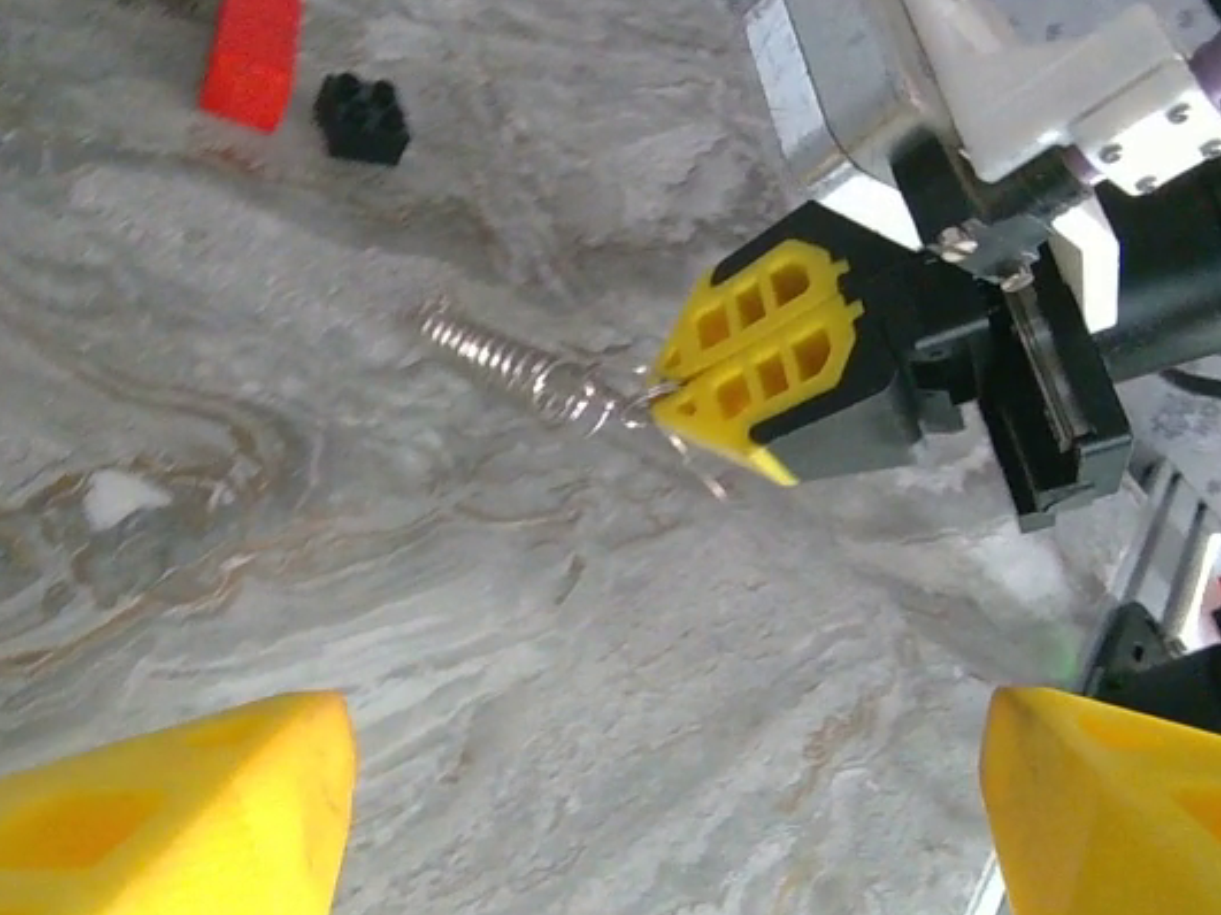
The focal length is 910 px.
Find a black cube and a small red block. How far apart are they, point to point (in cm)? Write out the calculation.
Black cube: at (362, 118), depth ≈ 38.0 cm
Small red block: at (254, 44), depth ≈ 35.1 cm
Offset across the image ≈ 3.9 cm
Depth offset = 38.0 - 35.1 = 2.9 cm
Straight-line distance = √(offset across the image² + depth offset²) = √(3.9² + 2.9²) = 4.9 cm
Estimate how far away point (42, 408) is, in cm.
26.1
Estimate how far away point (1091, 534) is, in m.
0.573
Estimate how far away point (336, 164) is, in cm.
38.2
